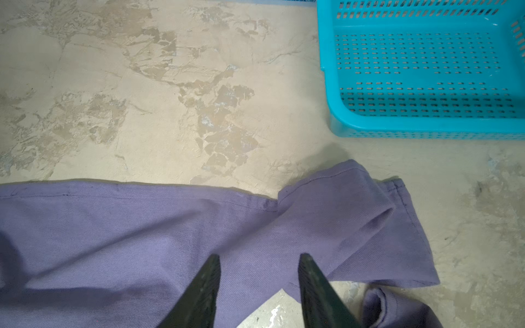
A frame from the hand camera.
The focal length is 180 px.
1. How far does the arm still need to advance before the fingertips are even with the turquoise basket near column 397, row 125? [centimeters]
It's 10.3 centimeters.
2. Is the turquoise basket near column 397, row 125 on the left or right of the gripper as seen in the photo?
I'm going with right.
